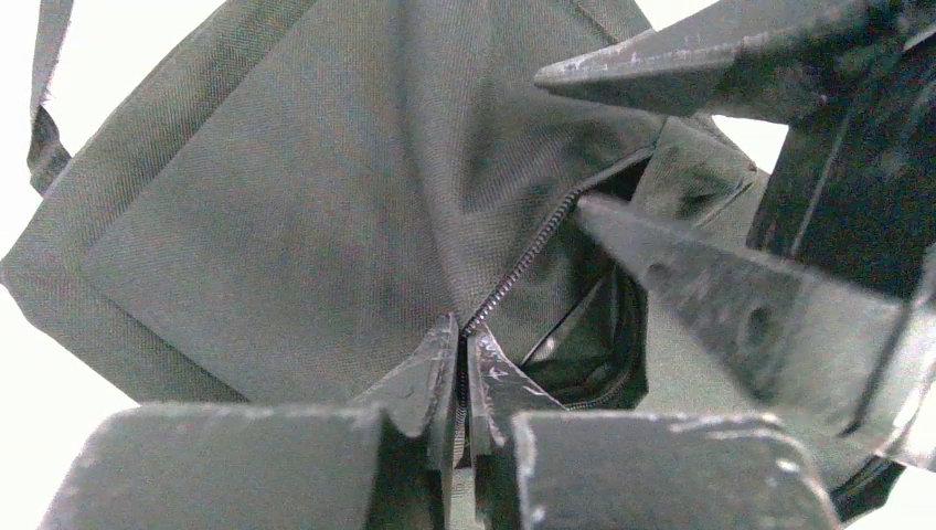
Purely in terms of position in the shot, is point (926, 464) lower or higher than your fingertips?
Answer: lower
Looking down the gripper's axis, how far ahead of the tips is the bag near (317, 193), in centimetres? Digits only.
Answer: 5.6
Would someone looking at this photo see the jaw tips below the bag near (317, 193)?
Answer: yes
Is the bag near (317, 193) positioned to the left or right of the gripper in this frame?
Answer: left
